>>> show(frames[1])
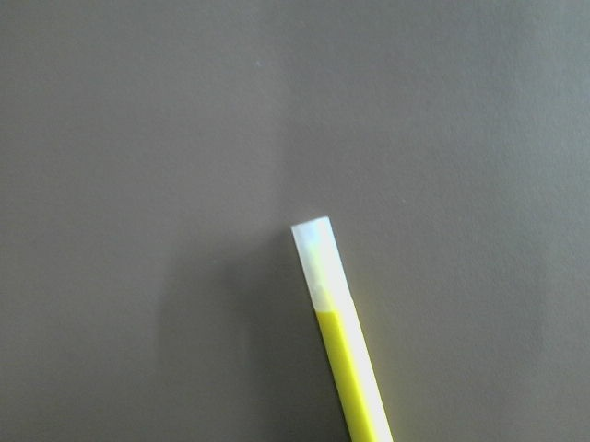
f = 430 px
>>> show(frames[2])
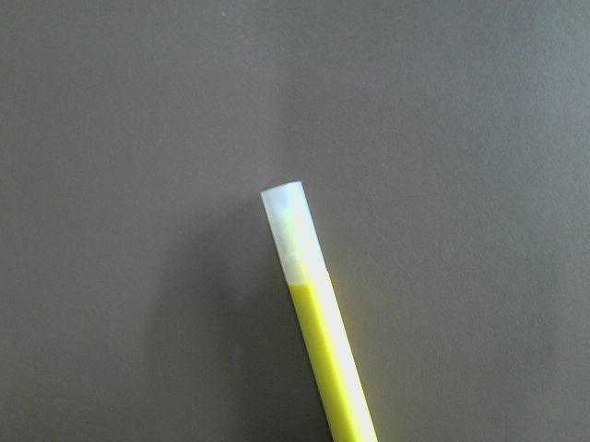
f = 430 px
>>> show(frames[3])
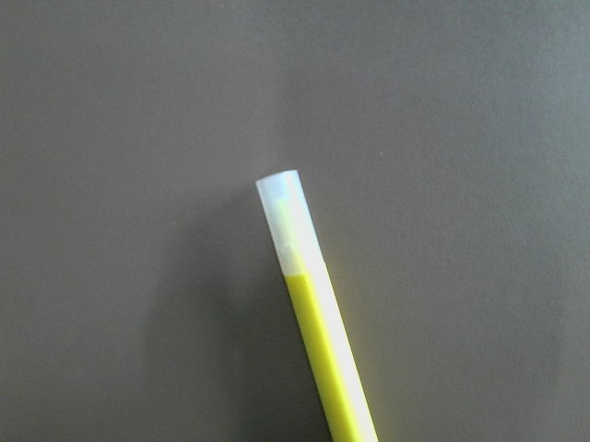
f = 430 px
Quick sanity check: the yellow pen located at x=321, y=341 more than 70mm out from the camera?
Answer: Yes.
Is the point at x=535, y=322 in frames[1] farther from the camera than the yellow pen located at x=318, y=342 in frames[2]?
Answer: Yes.
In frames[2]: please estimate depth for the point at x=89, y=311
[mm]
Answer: 162mm.
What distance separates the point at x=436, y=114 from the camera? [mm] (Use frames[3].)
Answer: 160mm.
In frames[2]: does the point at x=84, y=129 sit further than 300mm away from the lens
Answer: No.
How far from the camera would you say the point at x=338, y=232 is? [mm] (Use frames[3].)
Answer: 160mm.
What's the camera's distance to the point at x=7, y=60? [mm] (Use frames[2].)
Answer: 160mm.
